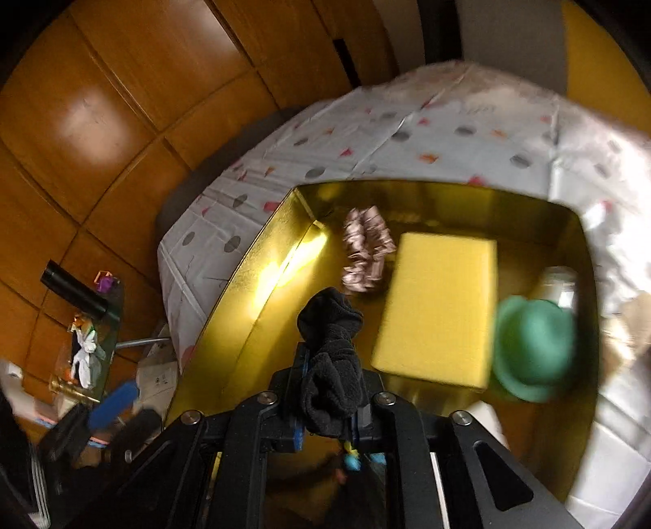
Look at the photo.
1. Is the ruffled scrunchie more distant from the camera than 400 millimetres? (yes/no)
no
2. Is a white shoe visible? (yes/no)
no
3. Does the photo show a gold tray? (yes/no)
yes
